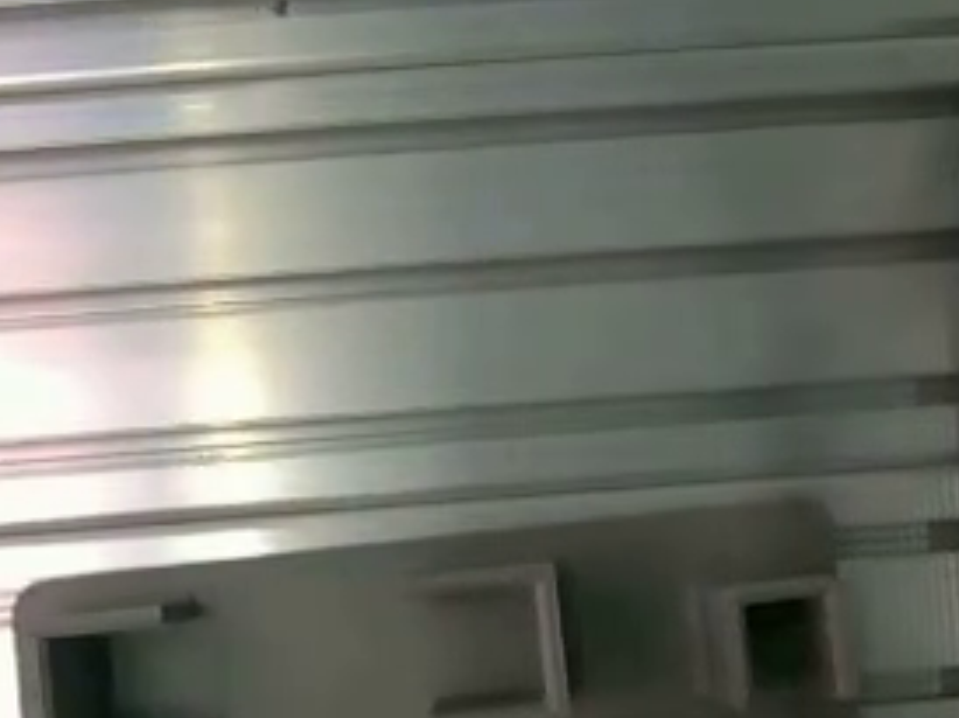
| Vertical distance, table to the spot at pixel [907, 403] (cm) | 0 |
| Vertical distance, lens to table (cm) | 37 |
